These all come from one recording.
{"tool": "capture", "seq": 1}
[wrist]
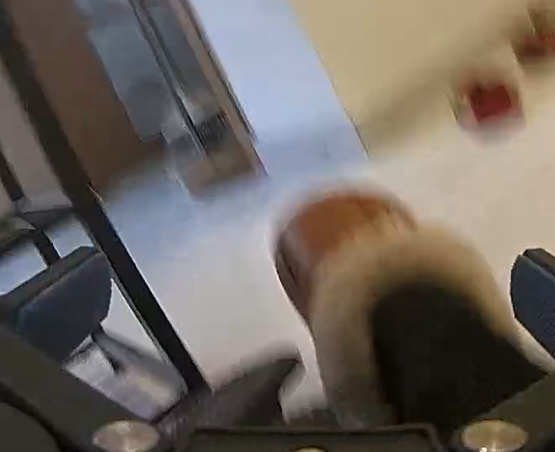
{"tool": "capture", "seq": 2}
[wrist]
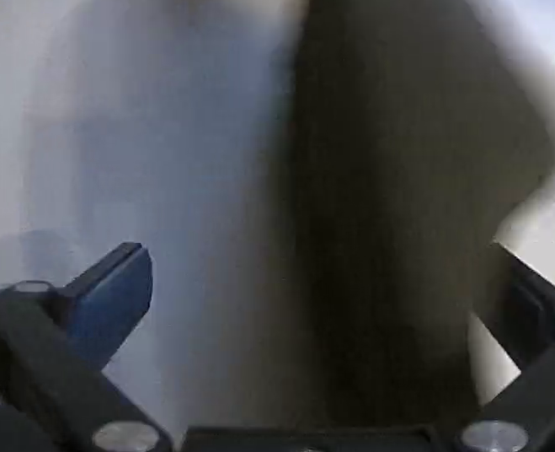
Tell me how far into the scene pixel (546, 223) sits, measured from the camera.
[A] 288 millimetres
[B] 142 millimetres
A

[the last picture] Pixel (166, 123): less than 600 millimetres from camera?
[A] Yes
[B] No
A

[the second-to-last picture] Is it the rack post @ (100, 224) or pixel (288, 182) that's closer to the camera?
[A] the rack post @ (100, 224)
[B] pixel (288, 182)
A

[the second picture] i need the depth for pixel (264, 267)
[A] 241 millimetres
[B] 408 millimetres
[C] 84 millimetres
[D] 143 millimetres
A

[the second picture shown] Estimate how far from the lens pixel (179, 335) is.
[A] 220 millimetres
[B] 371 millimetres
A

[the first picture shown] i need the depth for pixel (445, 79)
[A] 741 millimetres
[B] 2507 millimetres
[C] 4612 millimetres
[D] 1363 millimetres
D

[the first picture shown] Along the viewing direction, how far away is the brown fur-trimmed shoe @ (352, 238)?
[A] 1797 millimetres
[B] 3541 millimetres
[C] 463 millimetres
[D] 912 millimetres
C

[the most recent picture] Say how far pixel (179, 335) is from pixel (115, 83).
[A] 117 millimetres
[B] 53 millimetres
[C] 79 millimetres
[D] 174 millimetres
A

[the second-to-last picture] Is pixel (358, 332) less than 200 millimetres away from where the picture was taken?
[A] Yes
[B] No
B

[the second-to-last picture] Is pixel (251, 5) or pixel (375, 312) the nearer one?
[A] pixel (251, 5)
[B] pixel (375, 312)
B

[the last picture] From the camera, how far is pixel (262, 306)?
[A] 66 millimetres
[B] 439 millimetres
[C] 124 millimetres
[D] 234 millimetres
D

